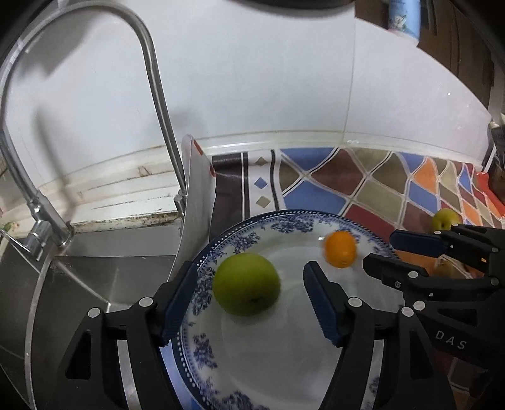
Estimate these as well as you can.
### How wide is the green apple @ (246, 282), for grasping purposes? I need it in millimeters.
47 millimeters

